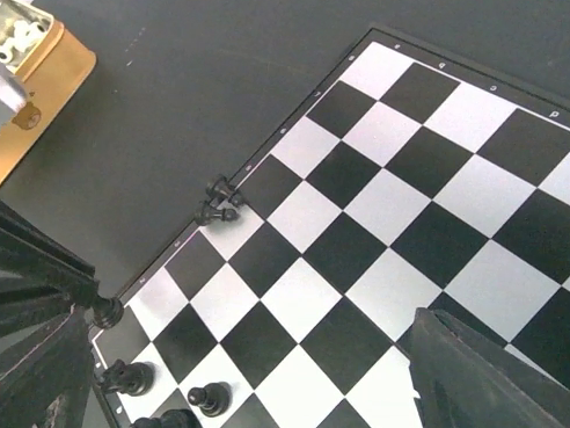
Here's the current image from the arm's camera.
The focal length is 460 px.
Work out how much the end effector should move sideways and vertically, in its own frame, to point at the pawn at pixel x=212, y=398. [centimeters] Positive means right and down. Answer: [-1.6, 11.9]
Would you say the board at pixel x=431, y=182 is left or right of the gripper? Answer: right
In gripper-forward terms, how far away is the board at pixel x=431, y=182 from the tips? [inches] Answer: 5.2
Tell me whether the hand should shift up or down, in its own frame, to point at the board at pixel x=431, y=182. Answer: down
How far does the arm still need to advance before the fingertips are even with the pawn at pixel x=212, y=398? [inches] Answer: 3.1
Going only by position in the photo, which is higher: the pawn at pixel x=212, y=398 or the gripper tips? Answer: the gripper tips
